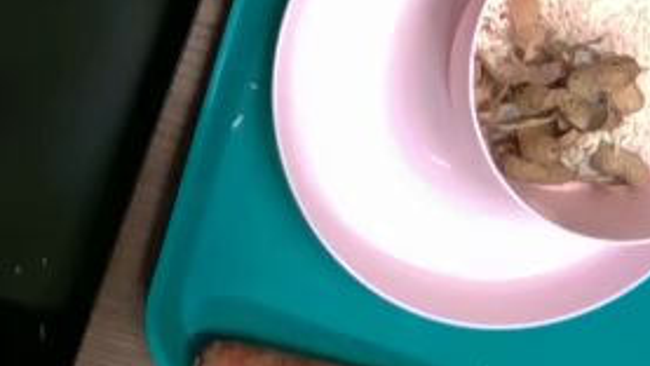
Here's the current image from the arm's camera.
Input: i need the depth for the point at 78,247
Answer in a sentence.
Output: From where the picture was taken, the point at 78,247 is about 29.1 centimetres away.
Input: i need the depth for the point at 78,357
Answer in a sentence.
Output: From where the picture was taken, the point at 78,357 is about 30.0 centimetres away.
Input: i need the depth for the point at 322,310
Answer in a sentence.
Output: From where the picture was taken, the point at 322,310 is about 31.8 centimetres away.
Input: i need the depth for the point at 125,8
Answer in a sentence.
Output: From where the picture was taken, the point at 125,8 is about 28.0 centimetres away.
